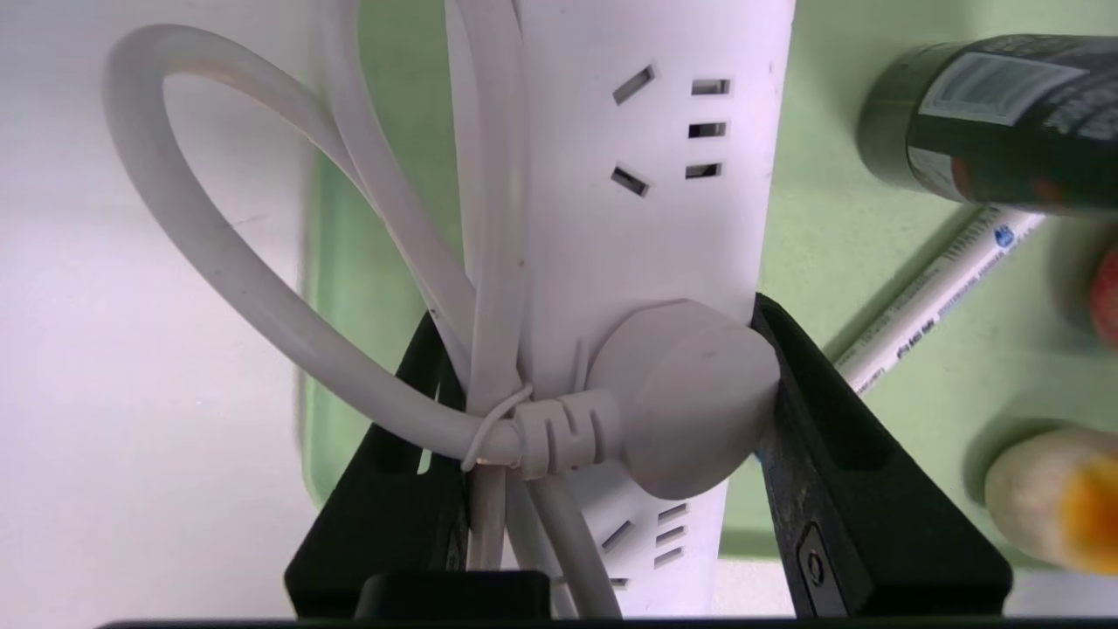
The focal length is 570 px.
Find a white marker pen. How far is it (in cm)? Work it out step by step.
Location: (991, 237)
Opposite edges: (921, 274), (953, 306)
Size in the image = √((953 − 921)² + (306 − 274)²) = 45 px
Actual size ≈ 1.6 cm
Depth = focal length × actual size ÷ size in the image = 570 × 1.6 ÷ 45 = 20.3 cm
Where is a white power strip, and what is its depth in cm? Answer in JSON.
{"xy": [653, 71], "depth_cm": 8.7}
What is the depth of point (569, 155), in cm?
8.8
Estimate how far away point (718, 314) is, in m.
0.098
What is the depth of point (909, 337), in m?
0.213
